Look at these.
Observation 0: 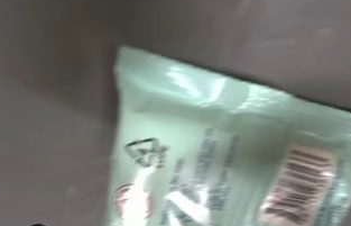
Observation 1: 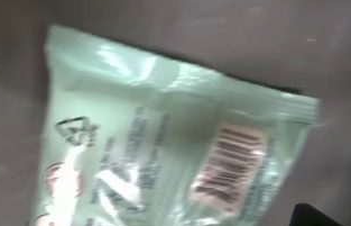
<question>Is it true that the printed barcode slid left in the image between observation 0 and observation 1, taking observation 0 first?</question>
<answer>yes</answer>
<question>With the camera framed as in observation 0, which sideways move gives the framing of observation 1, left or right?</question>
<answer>right</answer>
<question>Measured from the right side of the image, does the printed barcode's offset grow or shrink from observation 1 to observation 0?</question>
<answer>shrink</answer>
